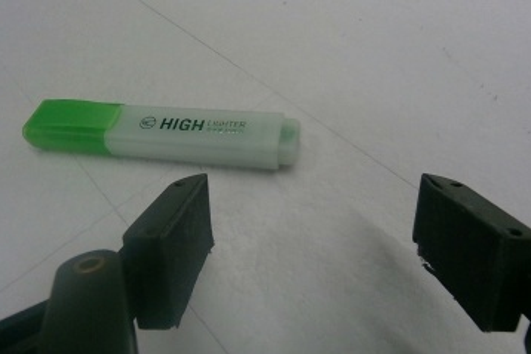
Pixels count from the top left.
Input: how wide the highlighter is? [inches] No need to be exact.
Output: It's about 1 inch across.
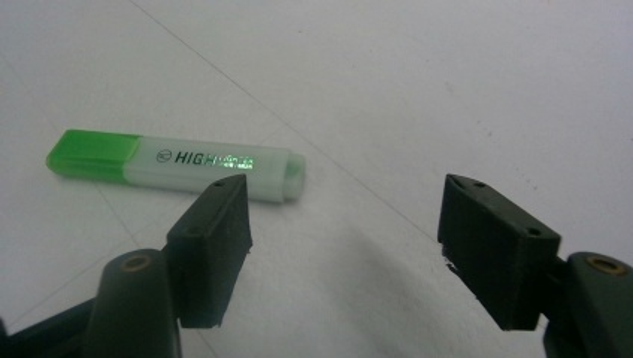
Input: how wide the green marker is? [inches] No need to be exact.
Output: It's about 1 inch across.
